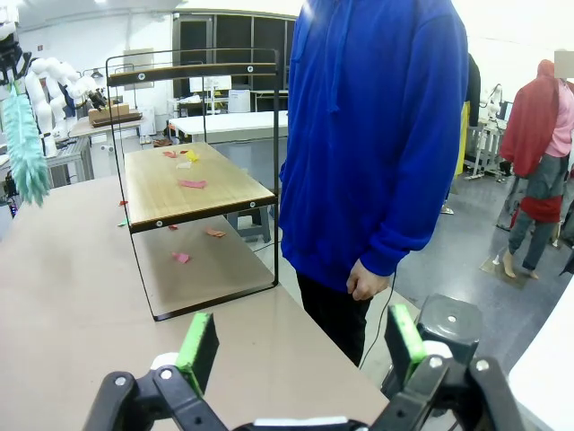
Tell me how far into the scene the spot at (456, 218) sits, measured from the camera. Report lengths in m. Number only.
2.698

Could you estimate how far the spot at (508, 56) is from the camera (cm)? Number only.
407.5

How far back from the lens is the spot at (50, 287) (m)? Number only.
0.479

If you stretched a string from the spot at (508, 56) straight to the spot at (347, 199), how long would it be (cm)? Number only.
581.5

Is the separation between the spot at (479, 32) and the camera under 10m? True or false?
true

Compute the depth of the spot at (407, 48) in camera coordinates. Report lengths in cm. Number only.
45.3

